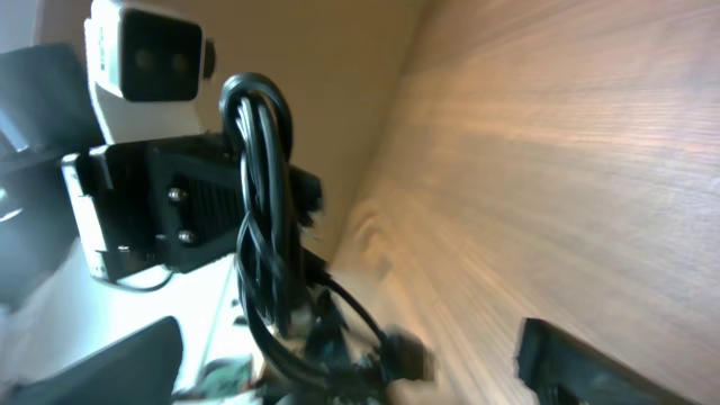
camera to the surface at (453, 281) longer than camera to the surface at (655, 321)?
yes
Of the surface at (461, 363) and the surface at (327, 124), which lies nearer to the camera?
the surface at (461, 363)
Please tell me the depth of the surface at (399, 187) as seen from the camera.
around 65.2 centimeters
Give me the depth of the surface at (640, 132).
around 25.8 centimeters
